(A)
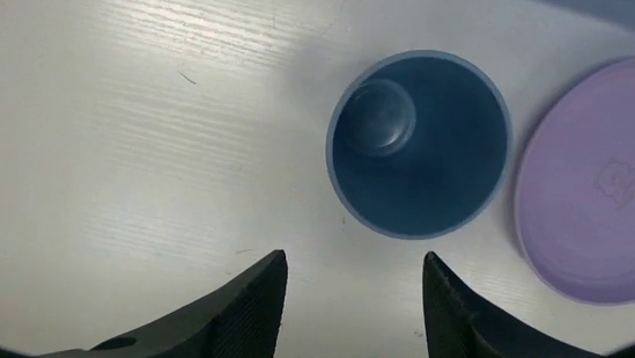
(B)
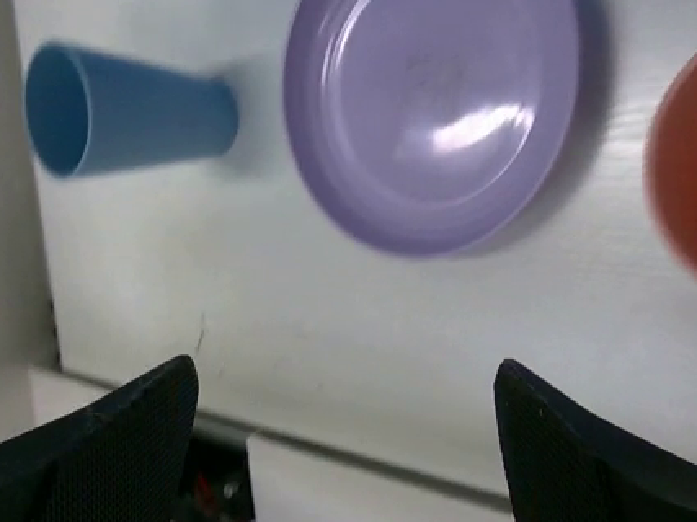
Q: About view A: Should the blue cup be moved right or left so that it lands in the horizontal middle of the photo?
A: left
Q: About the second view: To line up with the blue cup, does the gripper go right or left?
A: left
